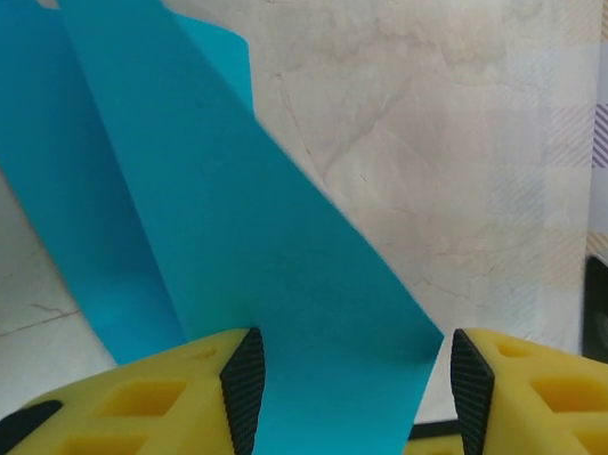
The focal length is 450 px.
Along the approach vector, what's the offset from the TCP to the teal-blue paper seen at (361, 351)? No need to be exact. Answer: ~1 cm
